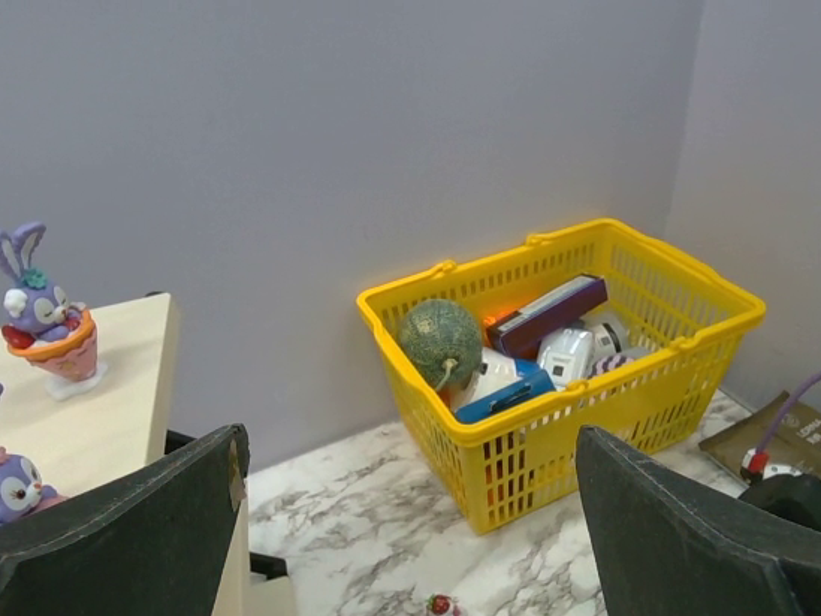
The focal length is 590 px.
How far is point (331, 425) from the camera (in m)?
0.924
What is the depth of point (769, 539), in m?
0.076
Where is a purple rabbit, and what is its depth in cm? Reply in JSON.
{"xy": [36, 305], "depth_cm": 34.6}
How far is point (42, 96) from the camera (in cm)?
54.6
